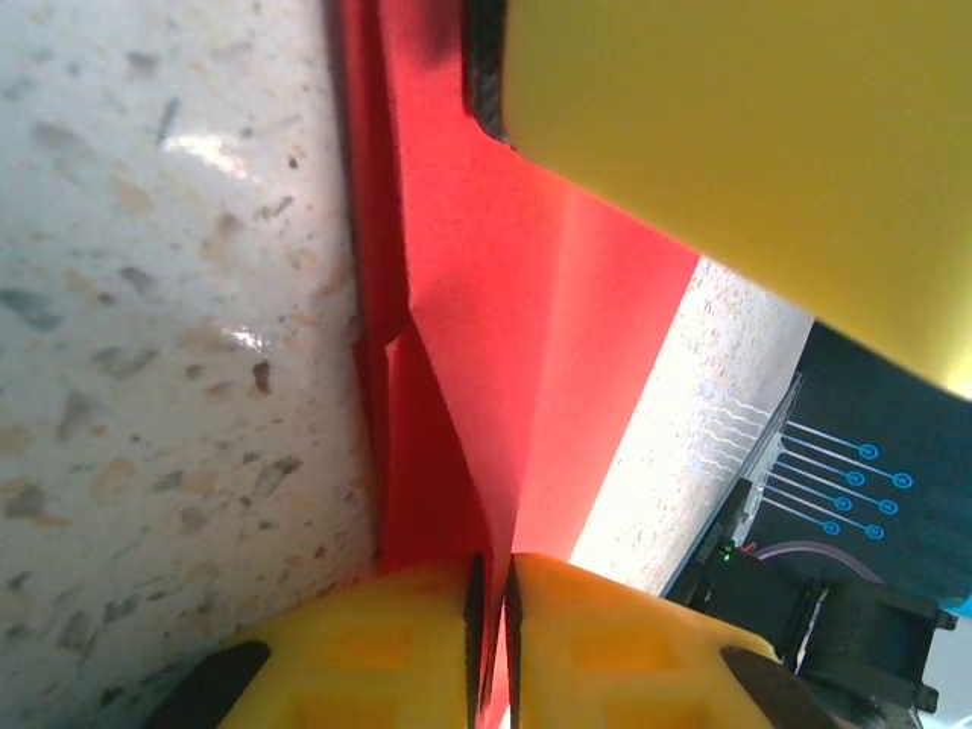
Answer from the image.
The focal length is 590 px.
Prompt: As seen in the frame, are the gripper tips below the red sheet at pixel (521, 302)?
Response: yes

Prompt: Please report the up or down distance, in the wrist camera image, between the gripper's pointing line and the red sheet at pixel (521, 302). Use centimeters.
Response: 4.2 cm up

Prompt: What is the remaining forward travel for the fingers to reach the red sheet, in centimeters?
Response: 1.1 cm

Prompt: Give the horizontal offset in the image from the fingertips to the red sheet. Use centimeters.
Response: 0.4 cm right

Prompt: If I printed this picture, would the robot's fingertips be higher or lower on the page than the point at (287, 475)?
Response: lower

